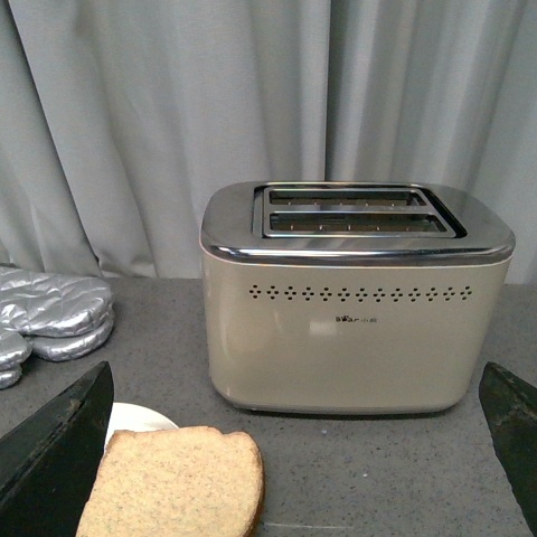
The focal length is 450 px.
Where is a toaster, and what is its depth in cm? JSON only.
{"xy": [351, 293], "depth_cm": 33.5}
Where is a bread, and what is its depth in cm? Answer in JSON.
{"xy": [191, 480], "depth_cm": 33.4}
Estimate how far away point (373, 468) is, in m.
0.375
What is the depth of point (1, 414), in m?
0.427
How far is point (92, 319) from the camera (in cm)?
49.2
